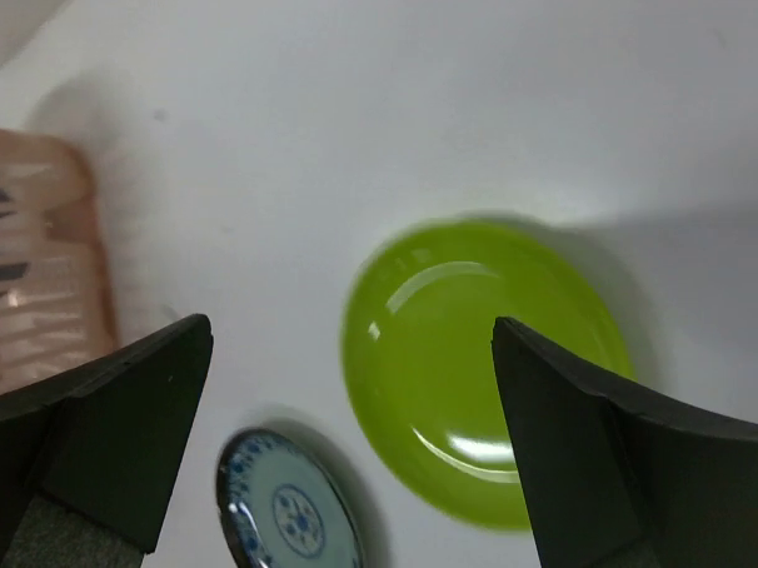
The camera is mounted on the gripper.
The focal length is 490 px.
Does the TCP fall short of the green plate at (483, 368) after 6 centimetres along its heading?
=> no
Does the TCP fall short of the patterned plate at (285, 512) after 2 centimetres along its heading?
=> no
If the gripper were to line up with the green plate at (483, 368), would it shift left or right?
=> right
What side-to-side motion aligns the claw with the patterned plate at (285, 512), in cm? Use signs: + is left.
=> 5.5
